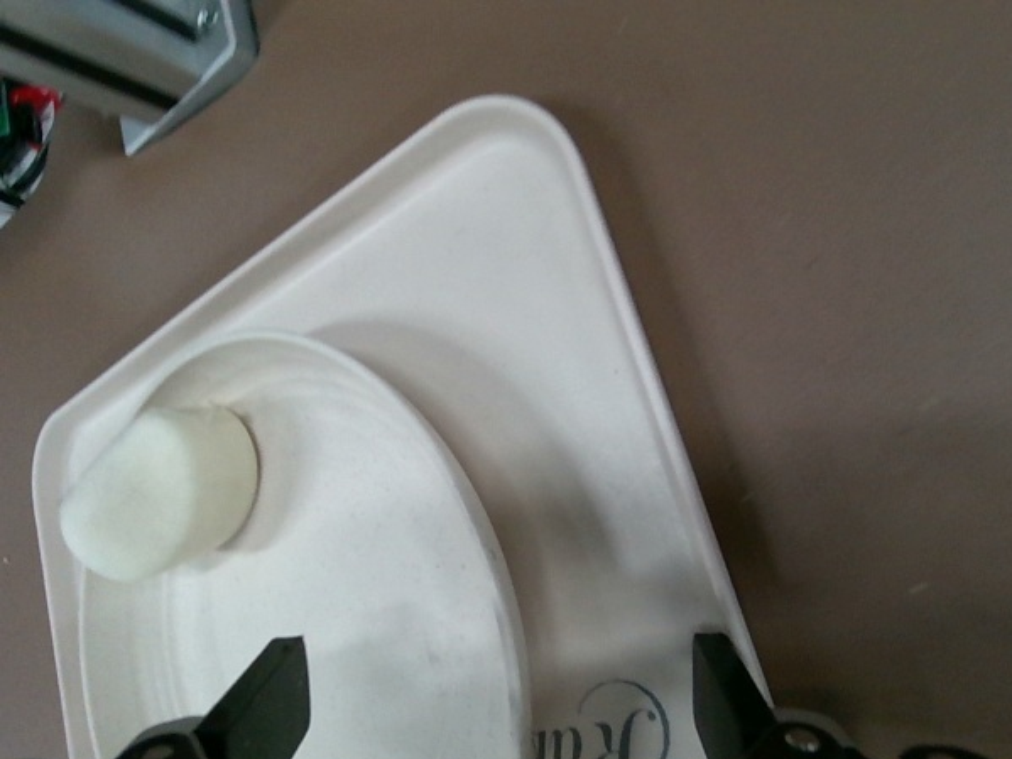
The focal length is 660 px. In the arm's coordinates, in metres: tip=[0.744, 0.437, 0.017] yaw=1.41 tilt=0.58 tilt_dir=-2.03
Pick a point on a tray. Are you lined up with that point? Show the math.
Tray: at (460, 269)
Where the gripper would land: (546, 624)
Offset right in the image ≈ -0.028 m
Offset up in the image ≈ 0.104 m
Image right, in the arm's axes = (cos(yaw), sin(yaw)) = (cos(1.41), sin(1.41)) = (0.160, 0.987)
Image up, in the arm's axes = (-sin(yaw), cos(yaw)) = (-0.987, 0.160)
Move = offset right × image right + offset up × image up = -0.028 × (0.160, 0.987) + 0.104 × (-0.987, 0.160) = (-0.107, -0.011) m
Target = tip + move = (0.744, 0.437) + (-0.107, -0.011) = (0.637, 0.426) m
Distance to move = √((-0.107)² + (-0.011)²) = 0.108 m
Lined up (within 0.02 m)? 0.108 ≥ 0.02, so no
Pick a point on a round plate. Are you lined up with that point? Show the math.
Round plate: at (365, 550)
Where the gripper would land: (546, 624)
Offset right in the image ≈ -0.062 m
Offset up in the image ≈ 0.017 m
Image right, in the arm's axes = (cos(yaw), sin(yaw)) = (cos(1.41), sin(1.41)) = (0.160, 0.987)
Image up, in the arm's axes = (-sin(yaw), cos(yaw)) = (-0.987, 0.160)
Move = offset right × image right + offset up × image up = -0.062 × (0.160, 0.987) + 0.017 × (-0.987, 0.160) = (-0.027, -0.058) m
Target = tip + move = (0.744, 0.437) + (-0.027, -0.058) = (0.717, 0.379) m
Distance to move = √((-0.027)² + (-0.058)²) = 0.064 m
Lined up (within 0.02 m)? 0.064 ≥ 0.02, so no
